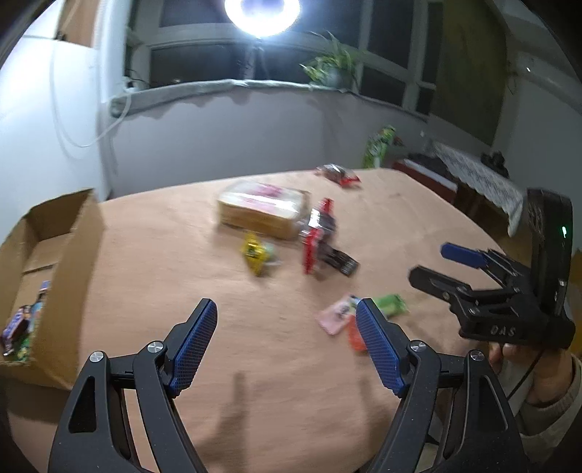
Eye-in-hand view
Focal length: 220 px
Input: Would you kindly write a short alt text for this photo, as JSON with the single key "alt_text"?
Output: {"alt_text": "A black gripper reaches over a tan table scattered with small colourful items, with a cardboard box at the left."}
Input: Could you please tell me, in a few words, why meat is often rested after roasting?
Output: So it keeps more juices
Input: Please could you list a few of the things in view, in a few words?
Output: Cardboard box, small colourful items, bright lamp, green plant, black grippers
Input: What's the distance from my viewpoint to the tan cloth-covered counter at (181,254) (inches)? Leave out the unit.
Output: 9.2
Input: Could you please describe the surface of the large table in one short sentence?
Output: It is a plain, smooth-looking tan surface.
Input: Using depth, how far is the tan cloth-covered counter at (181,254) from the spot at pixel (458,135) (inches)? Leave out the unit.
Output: 68.4
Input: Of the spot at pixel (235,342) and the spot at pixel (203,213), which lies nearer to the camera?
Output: spot at pixel (235,342)
